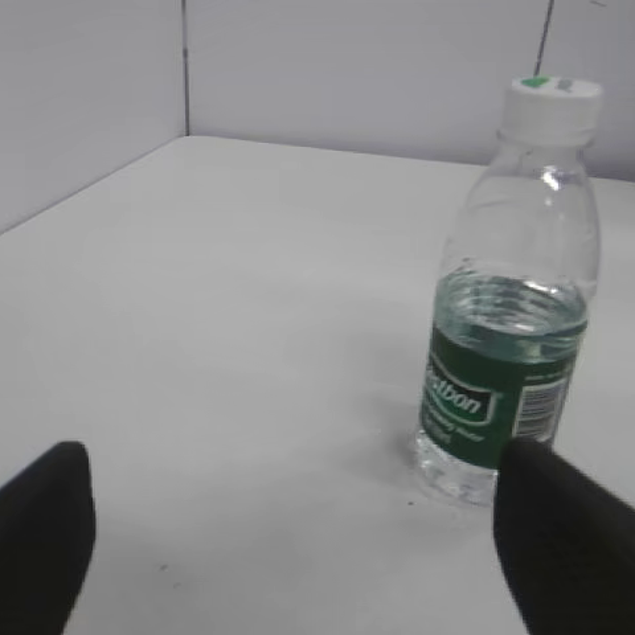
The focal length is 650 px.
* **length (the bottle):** 6.9 inches
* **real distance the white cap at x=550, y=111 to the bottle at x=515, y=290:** 2.6 inches
